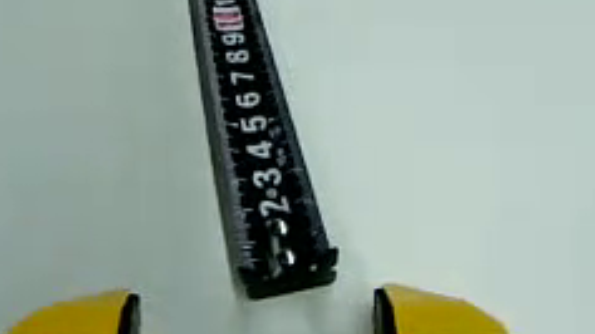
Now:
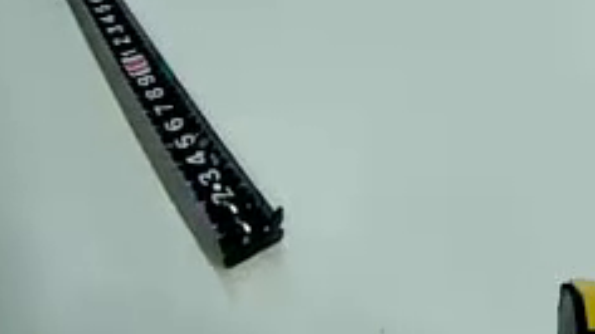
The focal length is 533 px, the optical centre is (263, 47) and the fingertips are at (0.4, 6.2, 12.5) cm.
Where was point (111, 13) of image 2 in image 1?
out of view
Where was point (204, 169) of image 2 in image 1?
[264, 166]
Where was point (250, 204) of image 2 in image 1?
[305, 230]
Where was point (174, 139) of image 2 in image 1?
[241, 118]
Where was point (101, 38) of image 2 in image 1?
out of view
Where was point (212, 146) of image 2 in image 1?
[283, 139]
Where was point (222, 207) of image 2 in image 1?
[269, 222]
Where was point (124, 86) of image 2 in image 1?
[205, 40]
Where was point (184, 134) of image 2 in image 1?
[255, 115]
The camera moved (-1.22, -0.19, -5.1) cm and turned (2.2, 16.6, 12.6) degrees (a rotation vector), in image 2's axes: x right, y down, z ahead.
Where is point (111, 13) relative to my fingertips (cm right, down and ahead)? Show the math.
Same point in image 1: out of view, so can't triangulate
Estimated depth ≈ 26.6 cm
Right of the camera ≈ -7.8 cm
Down from the camera ≈ -1.7 cm
From the fingertips = (right, down, depth) - fingertips = (-7.8, -1.7, 26.6) - (0.4, 6.2, 12.5) = (-8.2, -7.9, 14.1) cm
Would the fingertips close on that exact spot? no
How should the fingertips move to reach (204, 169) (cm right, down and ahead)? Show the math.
Same point in image 1: (264, 166)
Lens distortion: small
Without the rotation = (264, 166) rotated by (-2.2, -16.6, -12.6) degrees = (136, 207)
Shift in x = 136 - 204 = -68 px
Pixels from centre = 136 - 263 = -127 px
Depth = (focal length · move right - pixels from centre · move ahead) / shift = (533 · (-1.22) - (-127) · (-5.1)) / (-68) = (-650.26 - 647.7) / (-68) = -1297.96 / (-68) = 19.1 cm
Right of the camera ≈ -2.2 cm
Down from the camera ≈ 4.5 cm
From the fingertips = (right, down, depth) - fingertips = (-2.2, 4.5, 19.1) - (0.4, 6.2, 12.5) = (-2.6, -1.7, 6.6) cm
Would the fingertips close on that exact spot? no
